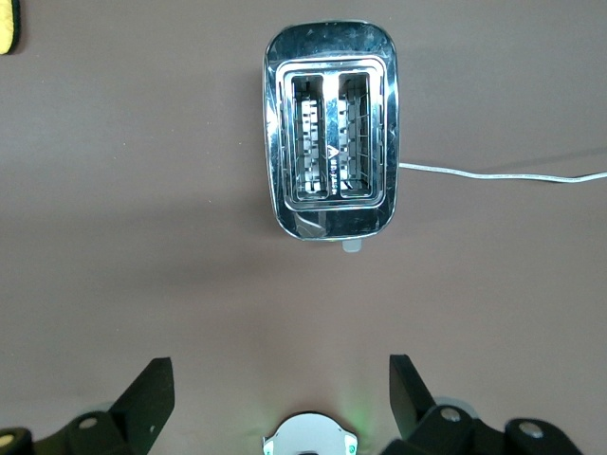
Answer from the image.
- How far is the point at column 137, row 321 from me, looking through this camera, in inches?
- Roughly 27in.
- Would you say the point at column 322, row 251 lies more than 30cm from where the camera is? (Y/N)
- Y.
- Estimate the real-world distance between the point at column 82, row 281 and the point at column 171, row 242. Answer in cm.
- Roughly 18cm.
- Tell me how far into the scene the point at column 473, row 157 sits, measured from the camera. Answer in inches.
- Roughly 24in.
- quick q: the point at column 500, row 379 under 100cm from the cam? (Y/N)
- Y.
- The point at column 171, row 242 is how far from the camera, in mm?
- Roughly 636mm.
